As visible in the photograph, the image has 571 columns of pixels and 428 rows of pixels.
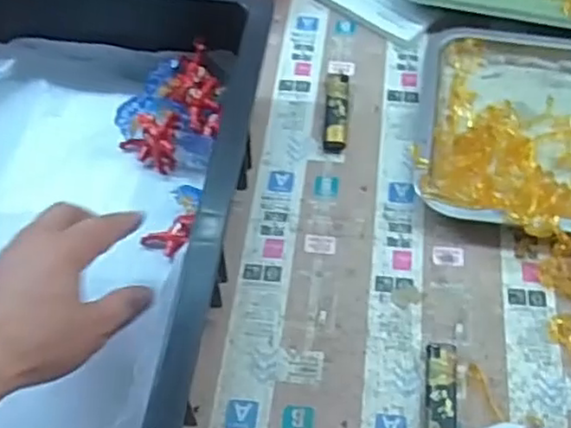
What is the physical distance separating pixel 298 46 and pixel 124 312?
0.33 m

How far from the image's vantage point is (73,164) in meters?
0.55

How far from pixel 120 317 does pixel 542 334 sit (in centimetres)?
28.1

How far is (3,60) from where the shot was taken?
1.872ft

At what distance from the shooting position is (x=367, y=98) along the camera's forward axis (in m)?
0.58

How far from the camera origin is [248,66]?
0.48 metres

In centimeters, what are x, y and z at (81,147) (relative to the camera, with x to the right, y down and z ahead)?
(-16.2, -5.3, 55.5)

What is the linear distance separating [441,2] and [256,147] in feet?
0.82

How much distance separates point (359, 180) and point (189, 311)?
0.707 feet

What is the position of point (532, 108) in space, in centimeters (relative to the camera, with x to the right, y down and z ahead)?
(21.6, -9.2, 57.4)

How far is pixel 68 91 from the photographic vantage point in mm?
582

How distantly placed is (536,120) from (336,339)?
10.51 inches

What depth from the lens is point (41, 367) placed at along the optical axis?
332 mm

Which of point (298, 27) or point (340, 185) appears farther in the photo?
point (298, 27)

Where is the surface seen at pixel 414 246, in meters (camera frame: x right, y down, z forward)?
(0.098, 0.025, 0.495)

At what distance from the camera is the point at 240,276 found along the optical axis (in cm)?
48.4

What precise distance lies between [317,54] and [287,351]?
0.29 meters

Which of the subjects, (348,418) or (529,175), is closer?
(348,418)

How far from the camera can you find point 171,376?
35.0cm

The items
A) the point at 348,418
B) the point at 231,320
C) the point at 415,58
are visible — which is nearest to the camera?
the point at 348,418

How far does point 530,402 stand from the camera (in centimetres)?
42.4

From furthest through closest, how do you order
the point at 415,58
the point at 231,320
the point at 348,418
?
the point at 415,58, the point at 231,320, the point at 348,418

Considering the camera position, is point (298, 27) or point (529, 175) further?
point (298, 27)
